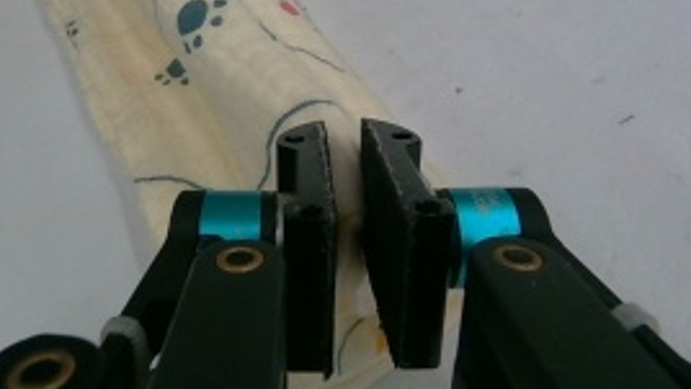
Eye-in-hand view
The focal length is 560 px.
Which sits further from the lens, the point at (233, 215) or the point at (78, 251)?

I think the point at (78, 251).

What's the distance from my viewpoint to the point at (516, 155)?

154 millimeters or so.

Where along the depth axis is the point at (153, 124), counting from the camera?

The camera is 180 millimeters from the point at (153, 124).

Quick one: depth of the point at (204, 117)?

Its depth is about 175 millimeters.

